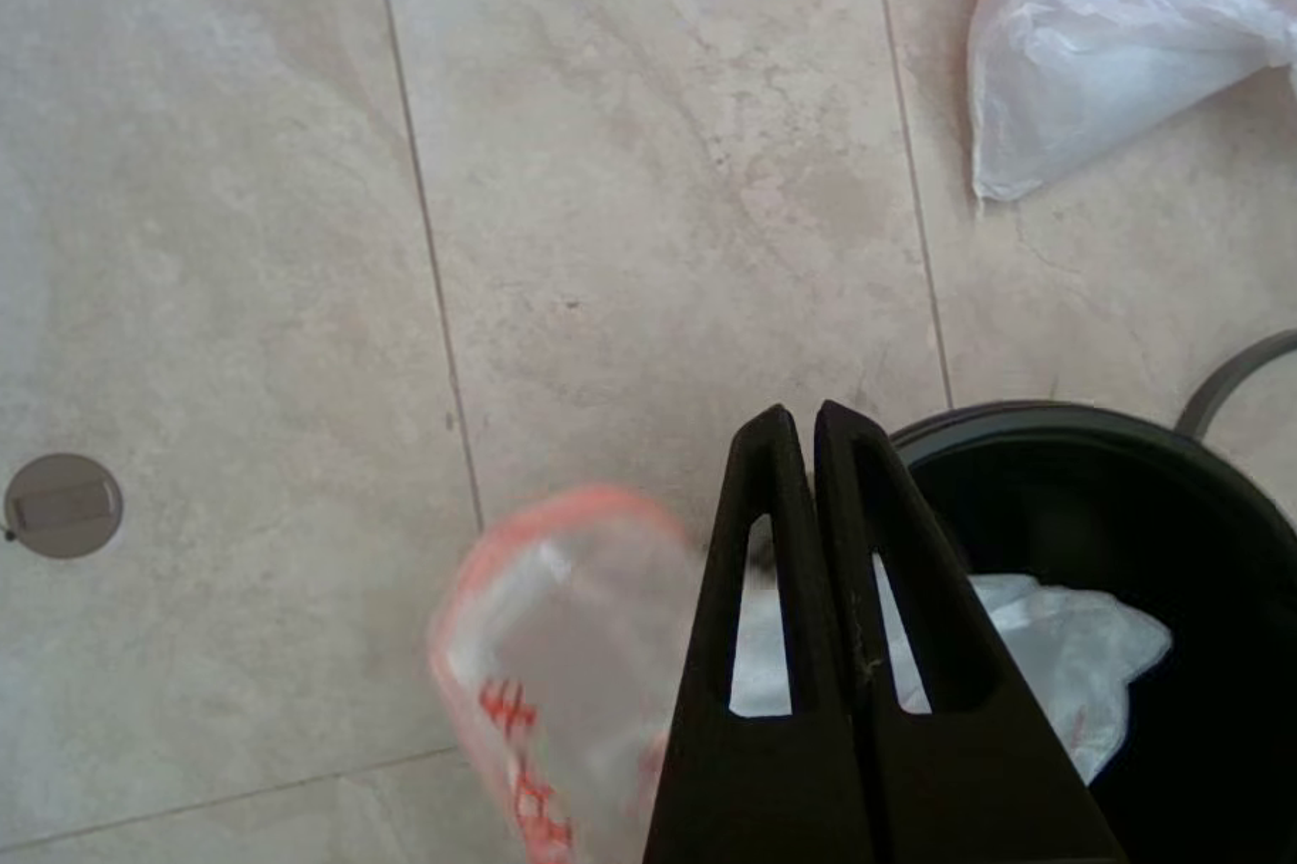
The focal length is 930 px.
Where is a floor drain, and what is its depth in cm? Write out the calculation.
Pixel: (63, 505)
Opposite edges: (61, 559), (66, 454)
Span in pixels = √((66 - 61)² + (559 - 454)²) = 105 px
Actual span ≈ 6.0 cm
Depth = focal length × actual span / span in pixels = 930 × 6.0 / 105 = 53.1 cm
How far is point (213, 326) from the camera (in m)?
0.533
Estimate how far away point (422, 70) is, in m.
0.535
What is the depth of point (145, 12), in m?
0.505
